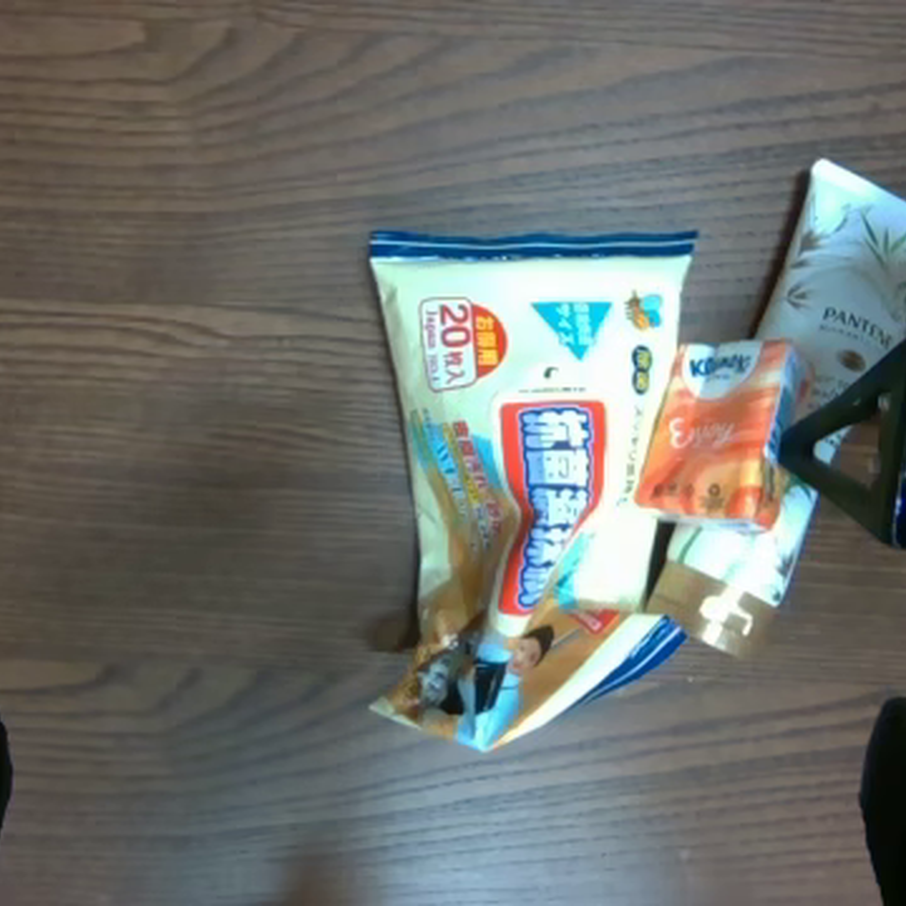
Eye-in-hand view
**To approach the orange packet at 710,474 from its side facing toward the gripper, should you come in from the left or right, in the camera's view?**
left

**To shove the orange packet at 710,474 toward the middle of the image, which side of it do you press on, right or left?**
right

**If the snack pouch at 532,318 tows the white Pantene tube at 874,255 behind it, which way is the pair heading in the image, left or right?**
left

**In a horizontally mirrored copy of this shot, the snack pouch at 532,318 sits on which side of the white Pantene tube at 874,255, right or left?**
right

